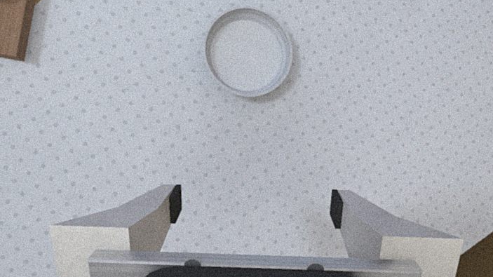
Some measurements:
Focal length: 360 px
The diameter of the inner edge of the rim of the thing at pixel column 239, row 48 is 7.8 cm.
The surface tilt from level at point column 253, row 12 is 71°.
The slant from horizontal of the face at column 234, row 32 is 0°.
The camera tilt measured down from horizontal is 79°.
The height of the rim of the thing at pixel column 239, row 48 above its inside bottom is 1.4 cm.
